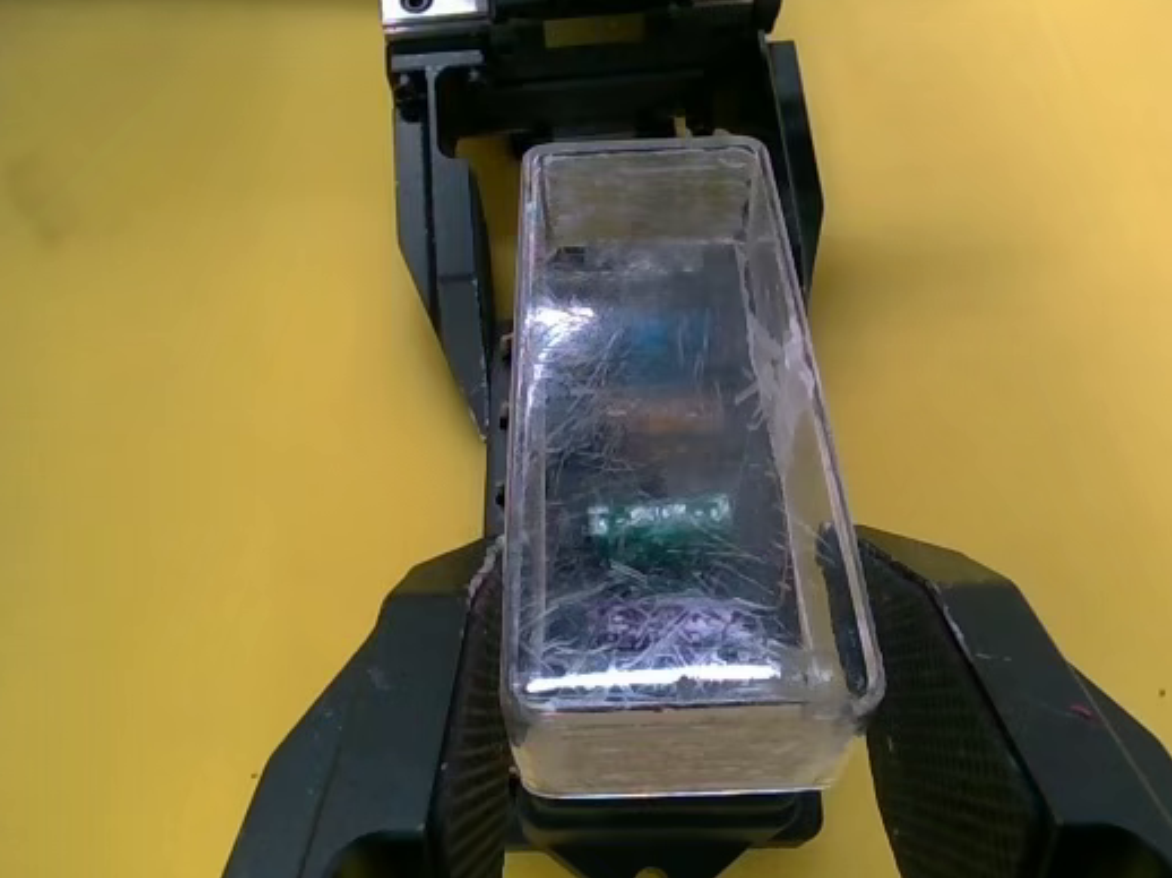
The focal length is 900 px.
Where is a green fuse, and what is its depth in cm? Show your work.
Pixel: (643, 532)
Edge pixels: (591, 537), (730, 523)
Apparent size = √((730 - 591)² + (537 - 523)²) = 140 px
Actual size ≈ 1.5 cm
Distance from the camera = focal length × actual size / apparent size = 900 × 1.5 / 140 = 9.6 cm
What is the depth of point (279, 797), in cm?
6.1
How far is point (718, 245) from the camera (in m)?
0.12
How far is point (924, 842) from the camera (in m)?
0.08
